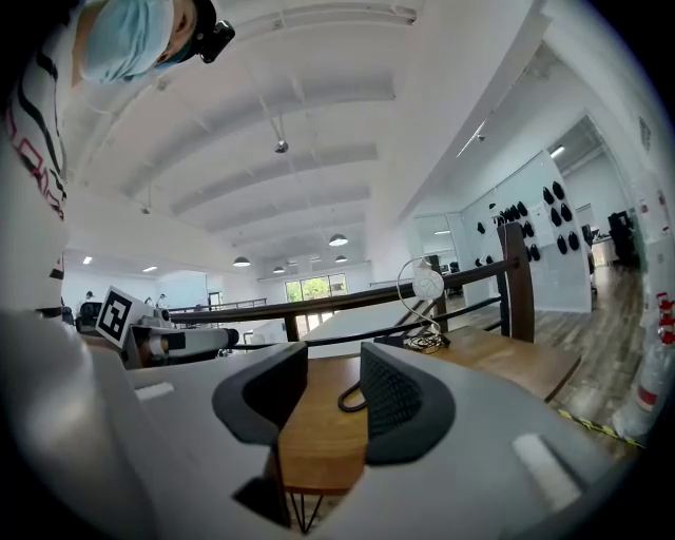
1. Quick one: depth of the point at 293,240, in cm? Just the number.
632.5
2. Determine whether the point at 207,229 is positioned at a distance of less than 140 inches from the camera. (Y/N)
N
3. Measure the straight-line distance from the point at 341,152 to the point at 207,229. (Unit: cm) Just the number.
525.0
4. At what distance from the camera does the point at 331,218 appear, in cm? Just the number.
588.7
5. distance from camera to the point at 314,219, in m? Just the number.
5.791
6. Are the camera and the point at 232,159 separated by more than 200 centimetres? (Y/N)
Y
